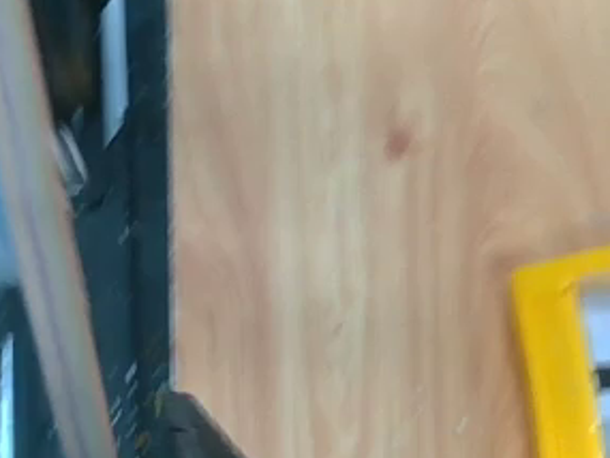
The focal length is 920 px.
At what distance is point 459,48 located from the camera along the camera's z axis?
1.658 feet

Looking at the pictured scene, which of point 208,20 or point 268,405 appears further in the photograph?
point 208,20

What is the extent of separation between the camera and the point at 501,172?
19.43 inches

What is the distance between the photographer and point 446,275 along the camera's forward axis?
478 millimetres

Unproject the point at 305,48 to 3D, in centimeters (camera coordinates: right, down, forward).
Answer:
(-0.3, -9.3, 49.4)

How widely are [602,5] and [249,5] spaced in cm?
18.0

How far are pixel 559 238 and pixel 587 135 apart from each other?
55 mm

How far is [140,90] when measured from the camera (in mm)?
477

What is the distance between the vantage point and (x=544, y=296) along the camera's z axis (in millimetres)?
443

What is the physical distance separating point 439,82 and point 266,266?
0.429 ft

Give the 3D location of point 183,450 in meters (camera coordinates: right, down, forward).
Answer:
(-0.016, 0.028, 0.115)

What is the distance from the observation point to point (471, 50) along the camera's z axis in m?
0.506

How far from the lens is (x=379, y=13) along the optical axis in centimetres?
50.3

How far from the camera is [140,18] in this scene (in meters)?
0.486

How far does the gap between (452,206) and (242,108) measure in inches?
4.56

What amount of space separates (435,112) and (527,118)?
0.046 metres

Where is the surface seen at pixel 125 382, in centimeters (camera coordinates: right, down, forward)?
(-8.9, 7.5, 44.4)

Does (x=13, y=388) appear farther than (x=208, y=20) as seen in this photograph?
No

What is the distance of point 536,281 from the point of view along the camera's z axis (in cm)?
44.6

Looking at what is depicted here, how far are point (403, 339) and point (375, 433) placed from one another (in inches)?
1.89
